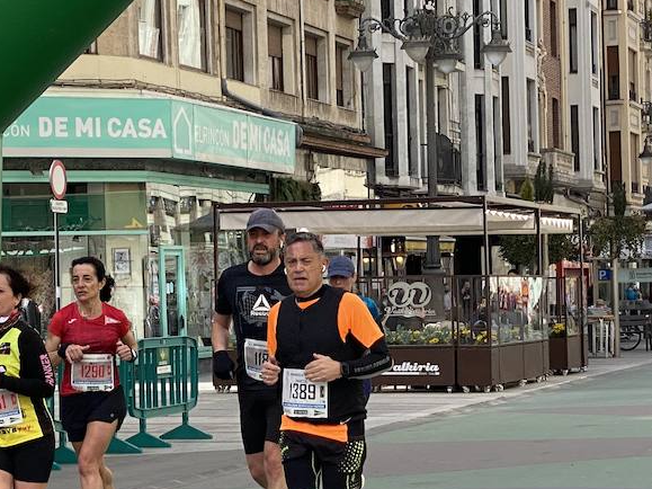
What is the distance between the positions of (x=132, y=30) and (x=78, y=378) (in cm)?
2342

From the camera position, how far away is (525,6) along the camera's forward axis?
6242cm

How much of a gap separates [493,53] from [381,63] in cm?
1815

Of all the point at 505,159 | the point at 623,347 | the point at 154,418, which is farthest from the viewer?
the point at 505,159

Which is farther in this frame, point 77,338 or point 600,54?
point 600,54

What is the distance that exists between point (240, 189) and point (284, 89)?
439cm

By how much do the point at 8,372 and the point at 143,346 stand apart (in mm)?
9887

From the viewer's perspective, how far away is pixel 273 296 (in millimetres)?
10655

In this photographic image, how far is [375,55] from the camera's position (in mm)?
32501

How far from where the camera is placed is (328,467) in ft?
29.3

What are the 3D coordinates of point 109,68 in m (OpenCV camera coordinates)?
(-3.75, -3.05, 33.76)

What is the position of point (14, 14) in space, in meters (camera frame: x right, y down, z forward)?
(-2.43, -1.79, 15.19)

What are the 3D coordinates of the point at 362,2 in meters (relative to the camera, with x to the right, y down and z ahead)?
(0.85, -5.69, 45.88)

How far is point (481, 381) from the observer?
90.9 ft

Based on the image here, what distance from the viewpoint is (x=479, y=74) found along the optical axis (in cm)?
5662

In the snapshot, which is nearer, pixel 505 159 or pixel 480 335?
pixel 480 335

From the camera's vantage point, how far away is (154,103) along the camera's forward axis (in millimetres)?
33747

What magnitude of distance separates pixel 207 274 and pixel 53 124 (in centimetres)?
524

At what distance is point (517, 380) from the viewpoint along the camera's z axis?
29036mm

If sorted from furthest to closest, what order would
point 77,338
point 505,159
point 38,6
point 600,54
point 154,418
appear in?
1. point 600,54
2. point 505,159
3. point 154,418
4. point 38,6
5. point 77,338

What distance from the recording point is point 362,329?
904 centimetres

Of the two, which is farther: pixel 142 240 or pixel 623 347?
pixel 623 347

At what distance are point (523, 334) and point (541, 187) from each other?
18.9 meters
